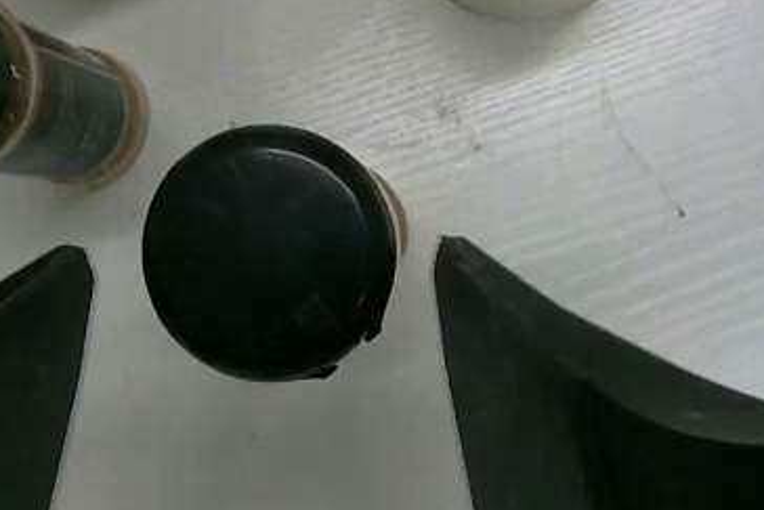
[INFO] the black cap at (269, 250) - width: 39 millimeters
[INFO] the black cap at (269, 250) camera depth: 124 millimeters
